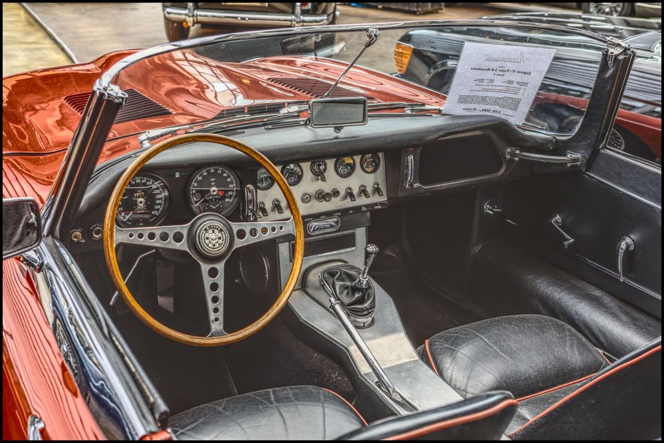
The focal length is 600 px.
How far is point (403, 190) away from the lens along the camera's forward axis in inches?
105

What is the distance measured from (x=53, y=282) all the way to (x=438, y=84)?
2141 millimetres

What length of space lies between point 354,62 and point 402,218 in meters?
1.07

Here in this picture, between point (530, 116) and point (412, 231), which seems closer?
point (530, 116)

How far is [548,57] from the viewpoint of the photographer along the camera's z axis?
2.43 metres

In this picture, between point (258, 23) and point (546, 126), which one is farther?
point (258, 23)

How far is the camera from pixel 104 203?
187 cm

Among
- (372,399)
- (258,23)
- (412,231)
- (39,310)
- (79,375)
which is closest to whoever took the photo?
(79,375)

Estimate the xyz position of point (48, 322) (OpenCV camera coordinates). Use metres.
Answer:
(-0.71, 0.25, 1.51)

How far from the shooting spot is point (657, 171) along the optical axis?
236 centimetres

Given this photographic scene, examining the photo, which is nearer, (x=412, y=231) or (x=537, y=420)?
(x=537, y=420)

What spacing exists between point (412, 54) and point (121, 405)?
2.53 metres

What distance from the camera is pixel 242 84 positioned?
2.46m

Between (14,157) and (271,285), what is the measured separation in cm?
110

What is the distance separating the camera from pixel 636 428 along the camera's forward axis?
1.44 meters

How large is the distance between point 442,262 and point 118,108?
6.71 feet

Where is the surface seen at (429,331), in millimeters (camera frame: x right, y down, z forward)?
(480, 544, 2986)

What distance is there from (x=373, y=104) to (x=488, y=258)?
100cm

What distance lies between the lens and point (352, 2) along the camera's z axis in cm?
1013

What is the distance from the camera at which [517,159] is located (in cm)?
273

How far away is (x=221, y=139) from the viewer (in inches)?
72.2

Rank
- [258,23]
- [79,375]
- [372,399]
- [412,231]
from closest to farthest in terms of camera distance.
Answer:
[79,375] → [372,399] → [412,231] → [258,23]

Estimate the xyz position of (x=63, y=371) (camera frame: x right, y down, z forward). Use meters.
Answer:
(-0.62, 0.35, 1.39)
